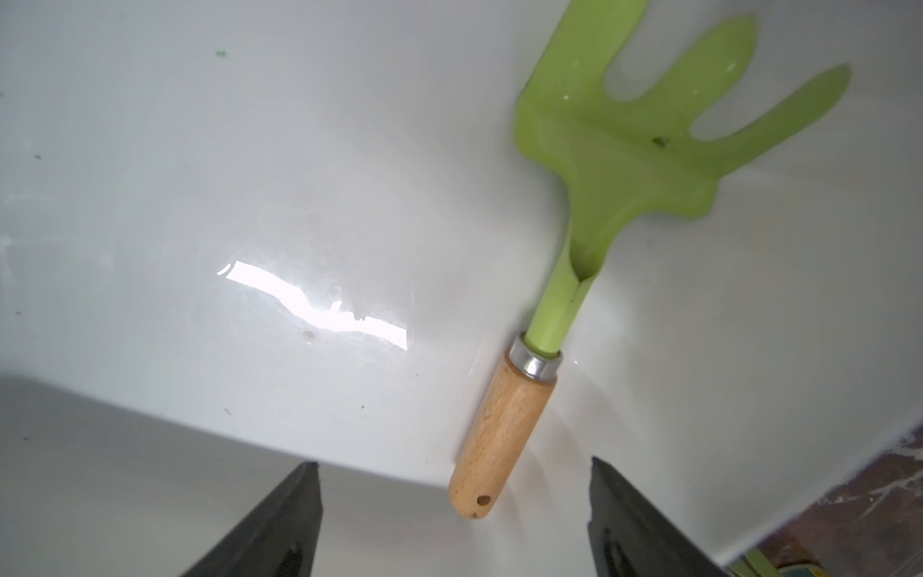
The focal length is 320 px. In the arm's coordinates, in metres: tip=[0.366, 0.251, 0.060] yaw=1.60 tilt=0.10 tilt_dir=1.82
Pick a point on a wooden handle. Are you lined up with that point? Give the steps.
Wooden handle: pixel (514, 403)
Spot straight below the gripper: (442, 366)
Offset right in the picture ≈ 0.026 m
Offset up in the picture ≈ -0.004 m
Picture right, in the arm's axes = (cos(yaw), sin(yaw)) = (cos(1.60), sin(1.60)) = (-0.029, 1.000)
Picture up, in the arm's axes = (-sin(yaw), cos(yaw)) = (-1.000, -0.029)
Move = offset right × picture right + offset up × picture up = 0.026 × (-0.029, 1.000) + (-0.004) × (-1.000, -0.029) = (0.003, 0.026) m
Target = tip + move = (0.366, 0.251) + (0.003, 0.026) = (0.369, 0.277) m
Length of the move = √(0.003² + 0.026²) = 0.026 m
Lined up (within 0.02 m)? 0.026 ≥ 0.02, so no
